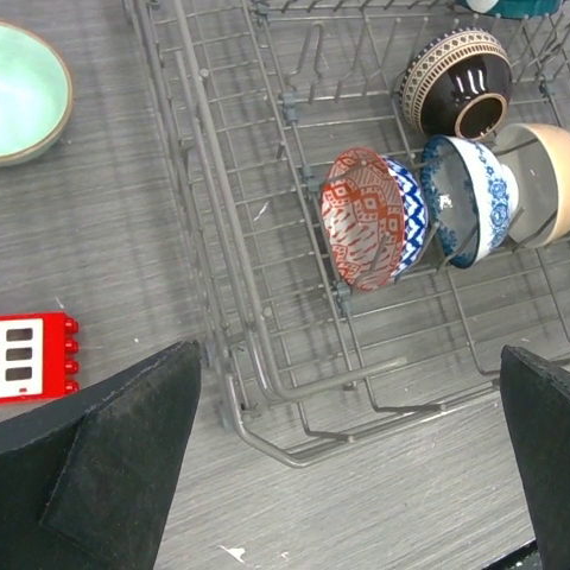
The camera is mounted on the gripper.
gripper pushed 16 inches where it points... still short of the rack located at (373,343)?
nope

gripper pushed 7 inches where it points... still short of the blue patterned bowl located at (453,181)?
yep

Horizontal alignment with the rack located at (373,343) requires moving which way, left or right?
Right, I think.

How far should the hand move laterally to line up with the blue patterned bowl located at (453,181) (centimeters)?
Should be 9 centimeters right.

